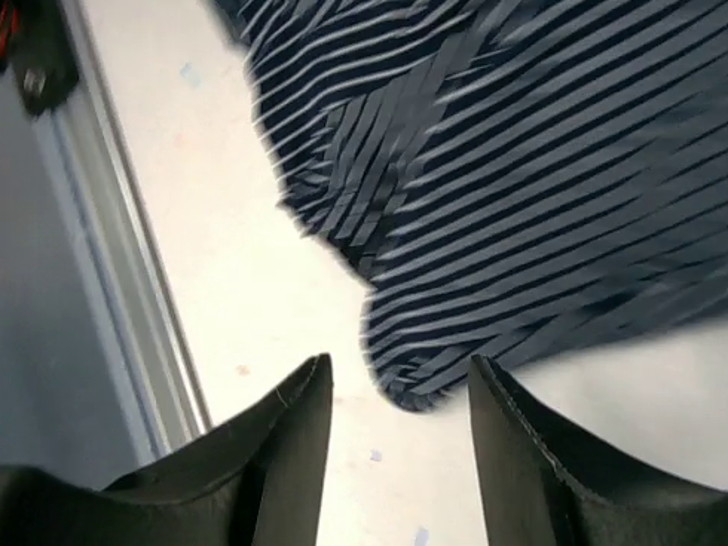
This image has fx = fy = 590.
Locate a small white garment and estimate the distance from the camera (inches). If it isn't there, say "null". null
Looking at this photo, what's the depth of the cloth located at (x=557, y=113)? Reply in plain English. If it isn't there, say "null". The z-distance from the camera to the cloth located at (x=557, y=113) is 7 inches.
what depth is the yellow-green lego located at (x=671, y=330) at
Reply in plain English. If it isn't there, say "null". null
